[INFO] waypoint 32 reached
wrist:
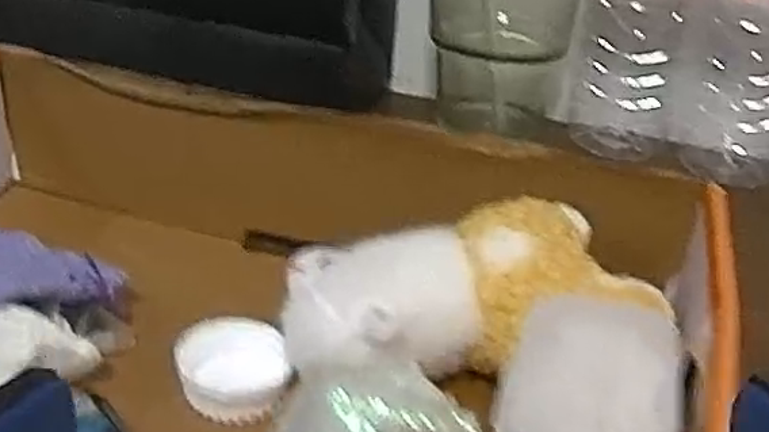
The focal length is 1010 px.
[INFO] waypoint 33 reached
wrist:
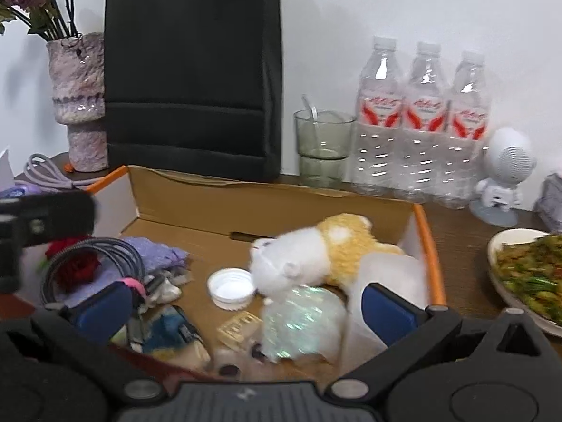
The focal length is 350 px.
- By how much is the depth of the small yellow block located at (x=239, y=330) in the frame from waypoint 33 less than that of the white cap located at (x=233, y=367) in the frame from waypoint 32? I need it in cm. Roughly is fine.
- 8 cm
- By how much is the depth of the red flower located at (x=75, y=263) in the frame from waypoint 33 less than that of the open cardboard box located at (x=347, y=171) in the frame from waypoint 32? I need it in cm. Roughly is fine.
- 13 cm
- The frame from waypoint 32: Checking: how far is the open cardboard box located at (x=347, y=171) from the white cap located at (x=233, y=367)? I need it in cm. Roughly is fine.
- approx. 11 cm
